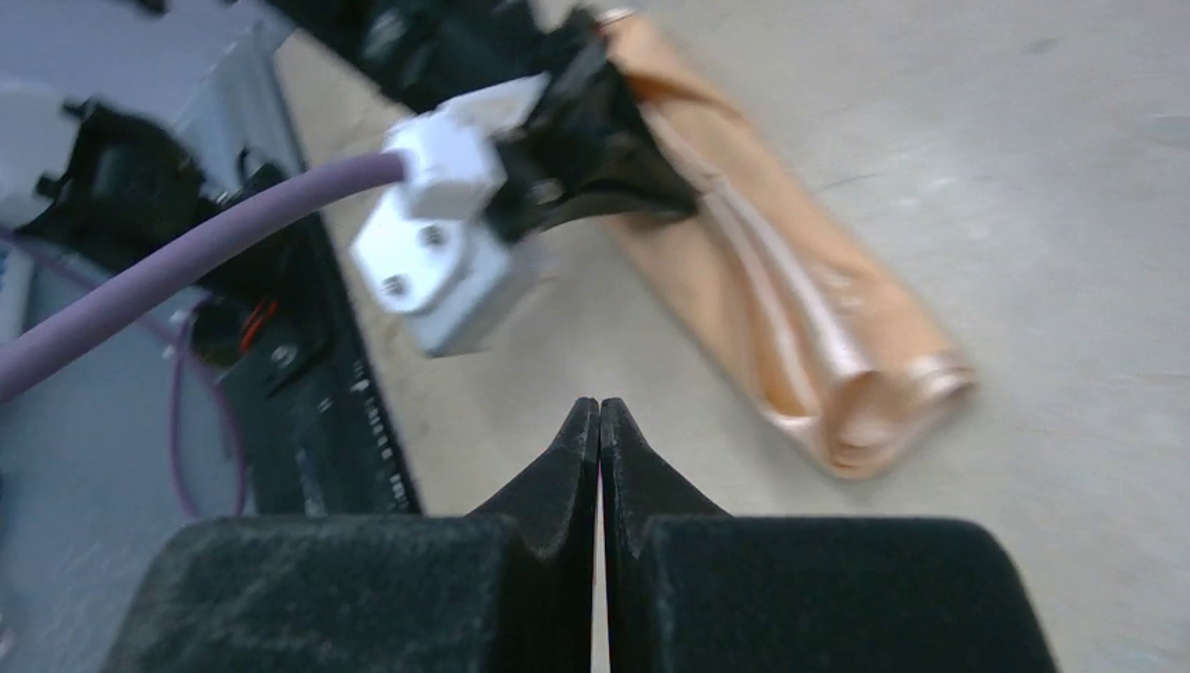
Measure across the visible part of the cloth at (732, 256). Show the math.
Real size ≈ 8.3 cm
Edge pixels: (674, 311), (805, 188)
Size in the image = √((805 − 674)² + (311 − 188)²) = 180 px
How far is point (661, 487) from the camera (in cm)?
8.9
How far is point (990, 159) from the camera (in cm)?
25.1
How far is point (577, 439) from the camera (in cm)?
11.2
